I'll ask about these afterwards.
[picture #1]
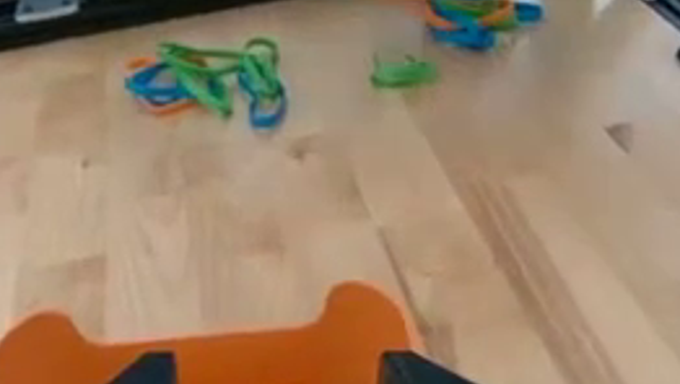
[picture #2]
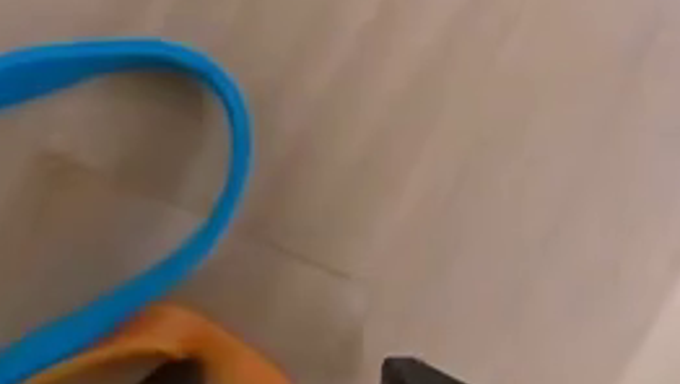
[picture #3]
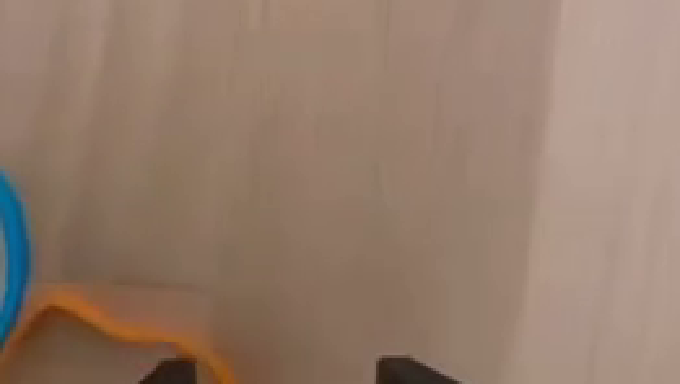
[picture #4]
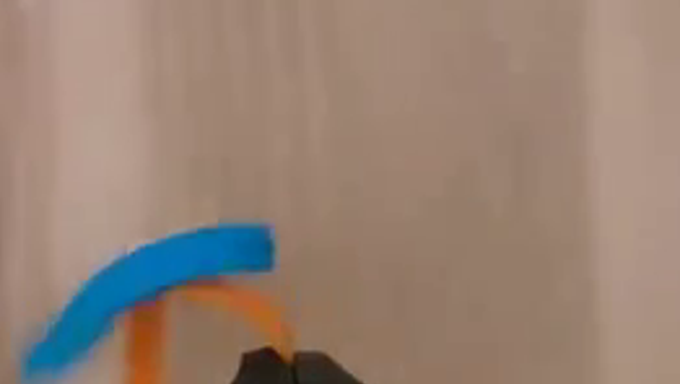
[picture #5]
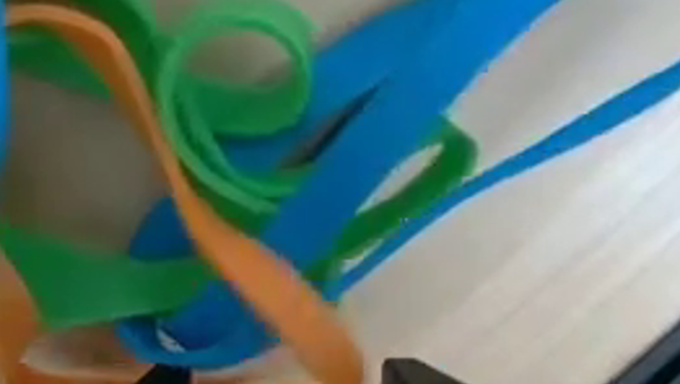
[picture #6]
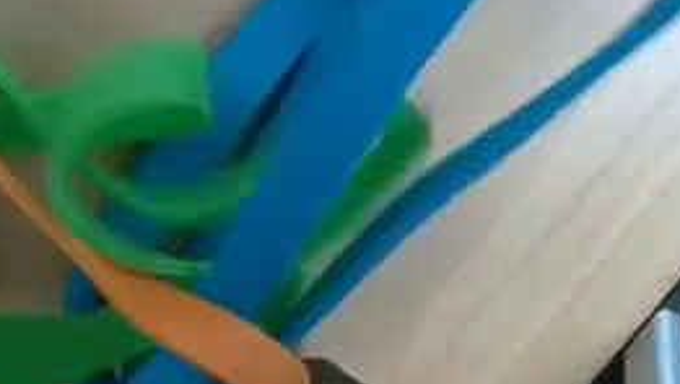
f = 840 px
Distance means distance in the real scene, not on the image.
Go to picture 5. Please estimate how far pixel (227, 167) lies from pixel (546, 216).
Roughly 2.2 inches.
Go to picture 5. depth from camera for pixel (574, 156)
Its depth is about 4.8 inches.
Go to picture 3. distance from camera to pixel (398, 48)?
Estimated at 4.7 inches.
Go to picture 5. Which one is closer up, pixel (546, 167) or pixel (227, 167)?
Pixel (227, 167) is closer to the camera.
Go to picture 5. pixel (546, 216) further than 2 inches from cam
Yes.
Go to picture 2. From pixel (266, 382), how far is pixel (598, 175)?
Looks like 2.0 inches.
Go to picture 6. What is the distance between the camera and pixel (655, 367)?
That's 5.4 inches.
